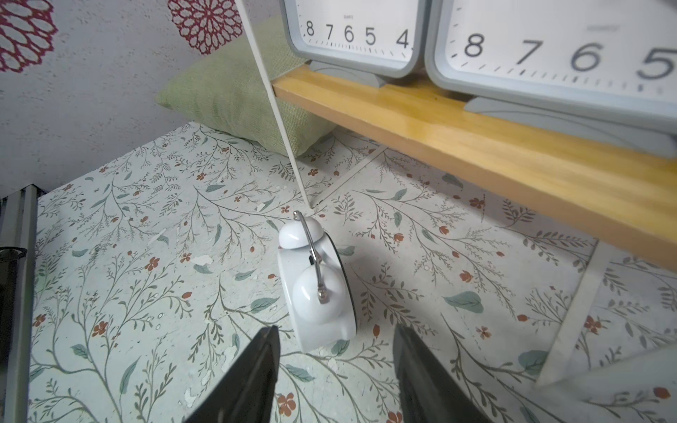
the floral cloth at pixel (158, 289) axial distance ahead of gripper (millimeters) = 151
lateral correction for the floral cloth at pixel (158, 289) = left
